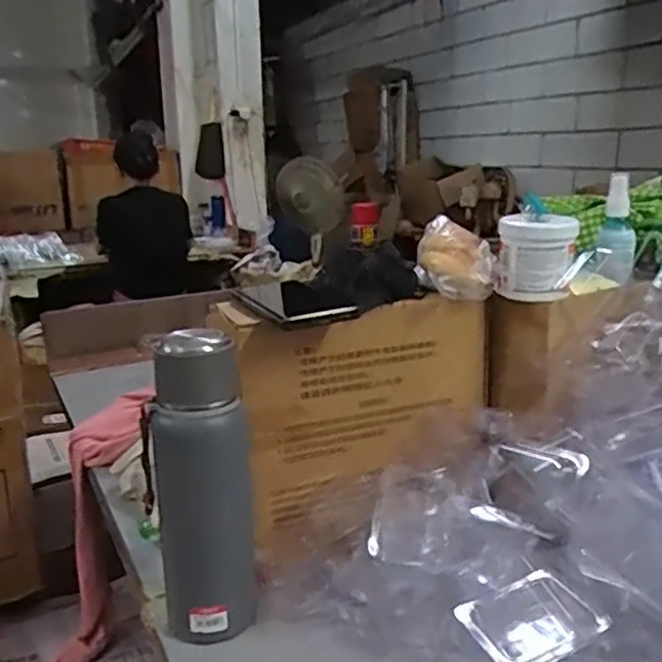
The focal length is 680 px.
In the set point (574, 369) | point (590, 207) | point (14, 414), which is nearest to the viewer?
point (574, 369)

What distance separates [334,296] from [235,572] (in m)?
0.302

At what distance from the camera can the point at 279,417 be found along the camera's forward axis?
68.9cm

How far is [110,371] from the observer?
147.6 cm

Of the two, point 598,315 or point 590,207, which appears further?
point 590,207

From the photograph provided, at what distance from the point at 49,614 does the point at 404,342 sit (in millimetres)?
929

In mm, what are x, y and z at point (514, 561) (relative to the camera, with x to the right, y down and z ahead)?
(158, 198, 585)

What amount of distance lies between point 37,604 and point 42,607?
0.015 m

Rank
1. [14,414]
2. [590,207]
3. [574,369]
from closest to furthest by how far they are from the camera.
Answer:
[574,369], [590,207], [14,414]

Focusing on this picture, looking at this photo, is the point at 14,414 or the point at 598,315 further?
the point at 14,414

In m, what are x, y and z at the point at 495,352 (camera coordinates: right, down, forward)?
(0.184, 0.023, 0.758)

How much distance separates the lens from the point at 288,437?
700 millimetres

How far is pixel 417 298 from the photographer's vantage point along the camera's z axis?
0.723 meters

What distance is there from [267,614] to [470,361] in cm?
33.6

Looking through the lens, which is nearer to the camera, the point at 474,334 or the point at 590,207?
the point at 474,334

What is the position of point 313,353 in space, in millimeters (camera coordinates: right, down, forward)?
(-18, 22, 682)

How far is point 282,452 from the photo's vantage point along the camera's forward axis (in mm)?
704

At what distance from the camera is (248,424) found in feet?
2.227

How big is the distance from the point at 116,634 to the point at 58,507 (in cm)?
54.7

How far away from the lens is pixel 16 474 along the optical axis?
112.3 cm

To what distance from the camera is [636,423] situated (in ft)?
2.004

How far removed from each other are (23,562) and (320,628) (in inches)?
29.12

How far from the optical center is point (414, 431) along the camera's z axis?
0.751 m
